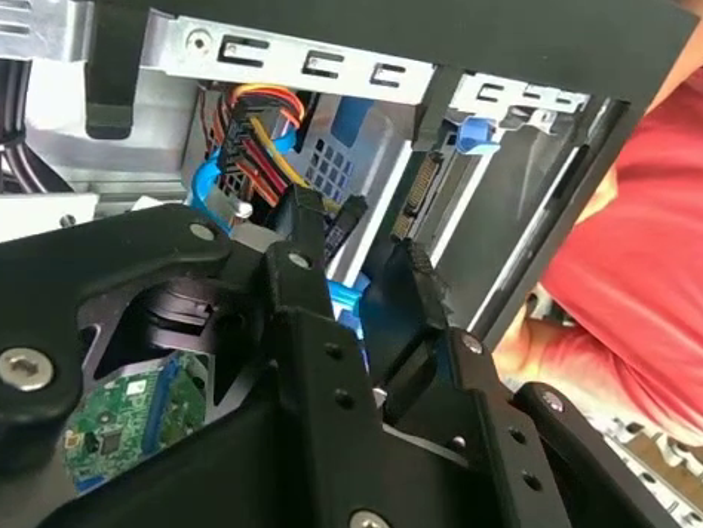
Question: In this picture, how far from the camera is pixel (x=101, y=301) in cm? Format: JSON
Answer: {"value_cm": 8.4}

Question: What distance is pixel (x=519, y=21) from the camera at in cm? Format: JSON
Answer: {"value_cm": 16.8}

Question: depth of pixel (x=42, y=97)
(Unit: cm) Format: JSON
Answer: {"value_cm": 26.4}

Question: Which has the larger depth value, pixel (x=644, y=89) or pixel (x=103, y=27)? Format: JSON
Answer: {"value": "pixel (x=644, y=89)"}

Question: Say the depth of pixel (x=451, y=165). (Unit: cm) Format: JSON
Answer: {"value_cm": 22.4}

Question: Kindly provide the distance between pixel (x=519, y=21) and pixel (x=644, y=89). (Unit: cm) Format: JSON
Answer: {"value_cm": 9.9}

